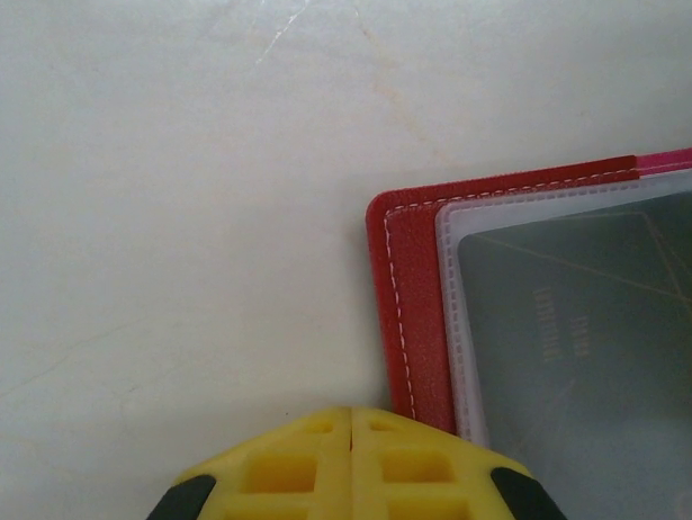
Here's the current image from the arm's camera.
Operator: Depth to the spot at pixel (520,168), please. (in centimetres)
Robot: Around 8.8 centimetres.
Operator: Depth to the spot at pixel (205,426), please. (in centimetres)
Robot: Around 8.6 centimetres.
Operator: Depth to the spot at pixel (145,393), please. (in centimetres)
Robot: Around 8.5 centimetres.
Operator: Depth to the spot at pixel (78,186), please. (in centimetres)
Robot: Around 8.1 centimetres.
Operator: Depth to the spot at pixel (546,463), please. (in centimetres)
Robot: Around 8.5 centimetres.
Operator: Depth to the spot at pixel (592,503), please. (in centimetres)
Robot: Around 8.7 centimetres.
